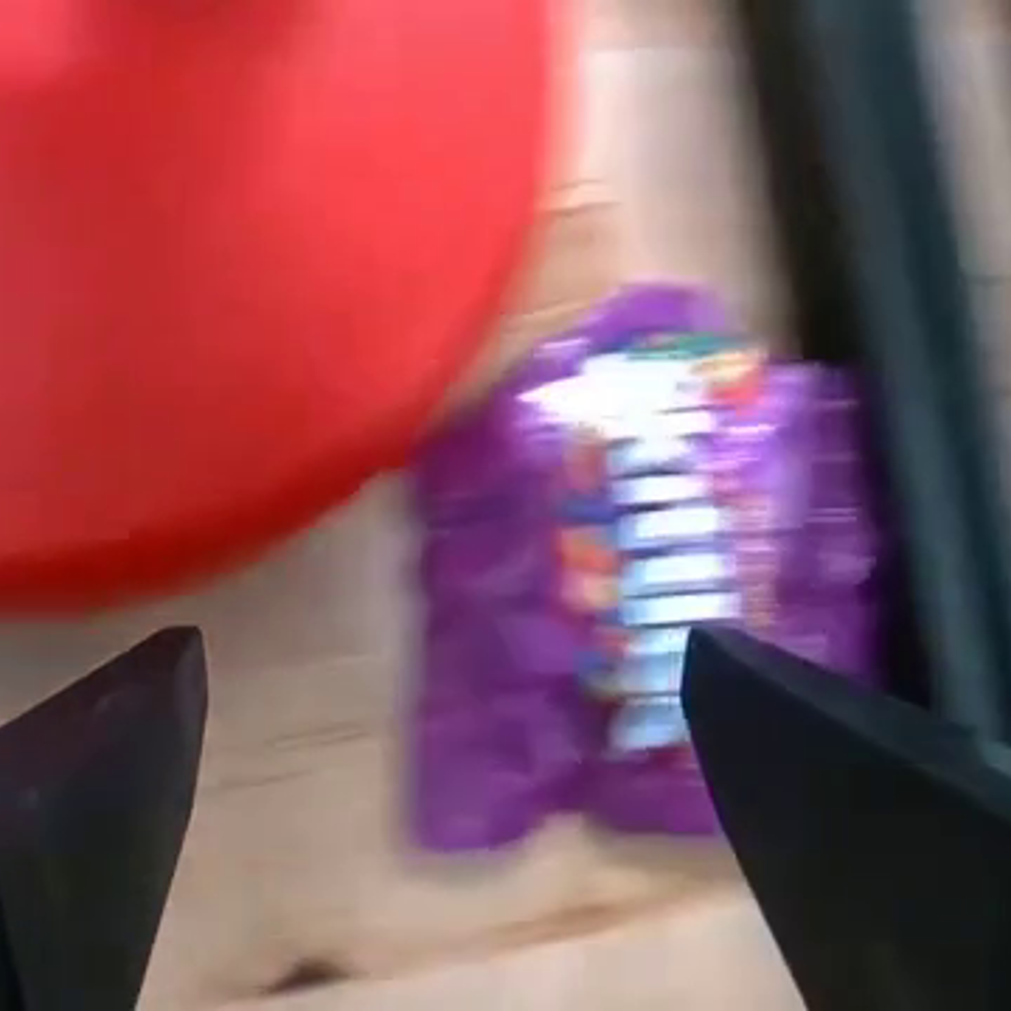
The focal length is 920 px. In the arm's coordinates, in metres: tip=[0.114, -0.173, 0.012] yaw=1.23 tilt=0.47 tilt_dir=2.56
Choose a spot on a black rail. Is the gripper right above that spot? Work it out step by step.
Black rail: pixel (916, 338)
Going straight down, the gripper lands at: (418, 645)
Gap right in the image ≈ 0.084 m
Gap up in the image ≈ 0.050 m
Image right, in the arm's axes = (cos(yaw), sin(yaw)) = (cos(1.23), sin(1.23)) = (0.334, 0.942)
Image up, in the arm's axes = (-sin(yaw), cos(yaw)) = (-0.942, 0.334)
Move = gap right * image right + gap up * image up = 0.084 * (0.334, 0.942) + 0.050 * (-0.942, 0.334) = (-0.019, 0.096) m
New position = tip + move = (0.114, -0.173) + (-0.019, 0.096) = (0.095, -0.077) m
Distance to move = sqrt((-0.019)^2 + 0.096^2) = 0.098 m
Lined up (within 0.02 m)? 0.098 >= 0.02, so no
